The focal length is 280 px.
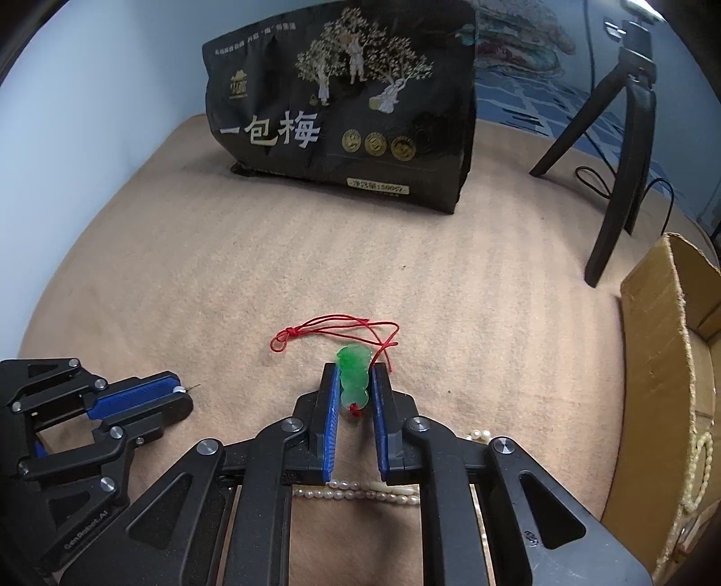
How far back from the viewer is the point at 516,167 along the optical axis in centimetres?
21.5

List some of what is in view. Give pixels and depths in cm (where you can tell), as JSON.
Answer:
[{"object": "green jade pendant", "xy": [353, 372], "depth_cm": 11.9}, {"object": "pale bead string", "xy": [695, 469]}, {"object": "red cord", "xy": [333, 327]}, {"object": "black tripod", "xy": [627, 149]}, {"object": "open cardboard box", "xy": [667, 360]}]

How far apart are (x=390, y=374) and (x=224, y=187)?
0.231 meters

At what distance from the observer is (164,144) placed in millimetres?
344

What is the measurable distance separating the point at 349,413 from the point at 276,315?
68 mm

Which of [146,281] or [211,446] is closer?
[211,446]

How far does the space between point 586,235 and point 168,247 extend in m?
0.355

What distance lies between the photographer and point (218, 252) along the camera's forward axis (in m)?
0.186

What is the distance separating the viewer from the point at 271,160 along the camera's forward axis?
0.210 meters

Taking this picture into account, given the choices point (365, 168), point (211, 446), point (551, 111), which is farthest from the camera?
point (551, 111)

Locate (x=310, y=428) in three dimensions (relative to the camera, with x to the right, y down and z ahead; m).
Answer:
(-0.013, 0.039, 0.077)

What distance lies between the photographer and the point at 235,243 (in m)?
0.188

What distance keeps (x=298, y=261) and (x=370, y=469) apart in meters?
0.126

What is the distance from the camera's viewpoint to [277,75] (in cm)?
15.3

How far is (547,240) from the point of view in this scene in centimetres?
16.3

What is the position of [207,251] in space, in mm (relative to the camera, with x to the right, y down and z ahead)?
(-111, -36, 188)

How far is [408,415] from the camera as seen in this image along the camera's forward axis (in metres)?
0.086

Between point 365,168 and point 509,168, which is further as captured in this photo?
point 509,168
